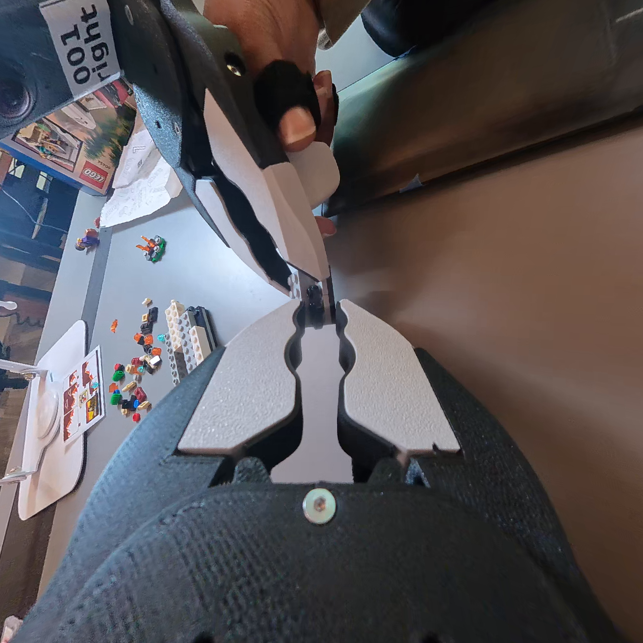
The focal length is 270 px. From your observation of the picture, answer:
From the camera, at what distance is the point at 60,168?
16.19 inches

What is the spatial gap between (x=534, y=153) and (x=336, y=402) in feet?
0.590

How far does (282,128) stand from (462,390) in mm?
123

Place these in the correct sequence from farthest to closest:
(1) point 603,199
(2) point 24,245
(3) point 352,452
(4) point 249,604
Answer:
(2) point 24,245, (1) point 603,199, (3) point 352,452, (4) point 249,604

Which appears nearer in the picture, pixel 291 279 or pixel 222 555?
pixel 222 555

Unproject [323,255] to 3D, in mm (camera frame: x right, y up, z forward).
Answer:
(1, 32, 133)

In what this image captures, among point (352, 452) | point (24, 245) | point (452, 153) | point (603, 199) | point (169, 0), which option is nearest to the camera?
point (352, 452)

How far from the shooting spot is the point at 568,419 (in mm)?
117

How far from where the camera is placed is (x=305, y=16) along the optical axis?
14.7cm

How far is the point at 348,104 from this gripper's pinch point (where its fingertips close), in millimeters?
170

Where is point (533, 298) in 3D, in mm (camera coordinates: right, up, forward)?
(104, 11, 133)

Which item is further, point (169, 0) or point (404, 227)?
point (404, 227)

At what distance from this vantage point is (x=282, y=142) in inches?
4.60

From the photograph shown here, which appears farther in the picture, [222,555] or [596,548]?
[596,548]

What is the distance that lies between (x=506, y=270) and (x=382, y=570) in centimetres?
14.7

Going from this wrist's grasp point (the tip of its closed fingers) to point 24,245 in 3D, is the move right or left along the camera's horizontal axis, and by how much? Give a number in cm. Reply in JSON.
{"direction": "left", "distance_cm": 127.7}

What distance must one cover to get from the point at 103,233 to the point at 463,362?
53.8cm

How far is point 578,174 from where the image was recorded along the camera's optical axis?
13.5cm

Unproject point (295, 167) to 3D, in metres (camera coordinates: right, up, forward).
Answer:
(-0.013, 0.075, 0.131)

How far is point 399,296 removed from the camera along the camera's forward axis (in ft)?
0.549

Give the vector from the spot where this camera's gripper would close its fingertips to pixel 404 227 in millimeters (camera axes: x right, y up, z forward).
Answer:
(55, 52, 31)

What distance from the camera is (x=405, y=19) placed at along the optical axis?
191 millimetres

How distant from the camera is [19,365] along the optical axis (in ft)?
1.214

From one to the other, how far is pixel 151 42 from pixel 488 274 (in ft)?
0.621

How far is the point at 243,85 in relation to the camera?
10.6 cm

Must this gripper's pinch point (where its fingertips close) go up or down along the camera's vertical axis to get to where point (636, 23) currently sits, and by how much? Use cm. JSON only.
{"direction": "up", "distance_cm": 12.9}

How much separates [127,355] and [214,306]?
0.484ft
